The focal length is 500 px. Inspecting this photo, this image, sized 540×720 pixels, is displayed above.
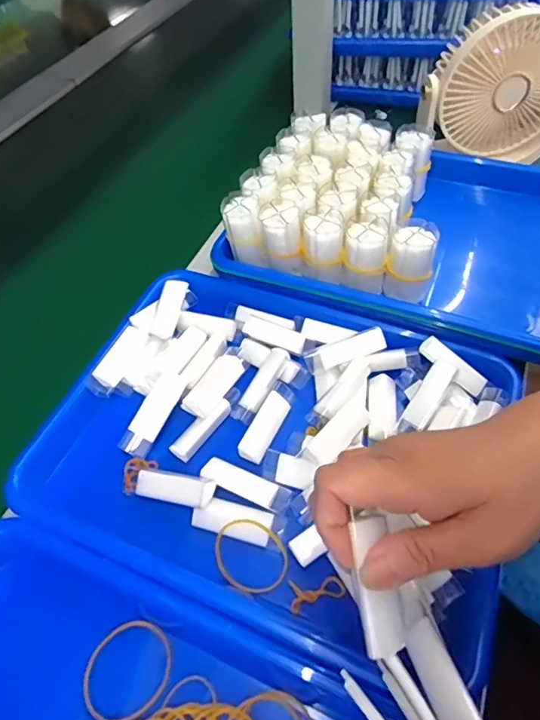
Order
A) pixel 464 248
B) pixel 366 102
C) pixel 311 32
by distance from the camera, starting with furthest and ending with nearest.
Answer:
pixel 366 102 → pixel 311 32 → pixel 464 248

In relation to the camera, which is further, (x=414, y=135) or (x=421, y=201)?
(x=421, y=201)

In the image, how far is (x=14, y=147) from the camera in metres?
0.66

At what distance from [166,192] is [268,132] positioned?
0.18 m

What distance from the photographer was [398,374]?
40.8 cm

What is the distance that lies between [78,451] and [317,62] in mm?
530

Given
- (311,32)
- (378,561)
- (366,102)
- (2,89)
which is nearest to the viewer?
(378,561)

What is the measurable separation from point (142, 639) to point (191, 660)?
1.58 inches

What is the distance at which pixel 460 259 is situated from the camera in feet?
1.59

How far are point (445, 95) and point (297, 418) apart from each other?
1.213 feet

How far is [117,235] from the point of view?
75.1 centimetres

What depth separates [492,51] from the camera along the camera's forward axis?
458 mm

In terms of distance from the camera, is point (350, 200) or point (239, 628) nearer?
point (239, 628)

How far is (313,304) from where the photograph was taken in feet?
1.44

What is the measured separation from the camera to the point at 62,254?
0.74 m

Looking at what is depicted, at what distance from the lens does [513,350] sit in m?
0.39

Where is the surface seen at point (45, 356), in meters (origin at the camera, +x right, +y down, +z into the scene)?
(-0.331, -0.008, 0.736)

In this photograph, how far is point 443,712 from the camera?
0.714 ft

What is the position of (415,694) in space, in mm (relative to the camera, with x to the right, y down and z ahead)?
(60, 136, 214)

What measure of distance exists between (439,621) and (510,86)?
1.616 ft

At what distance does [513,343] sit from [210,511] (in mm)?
264

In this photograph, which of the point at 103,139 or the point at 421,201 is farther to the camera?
the point at 103,139

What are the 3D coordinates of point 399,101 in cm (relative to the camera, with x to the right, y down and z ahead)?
(17.9, -35.8, 65.4)
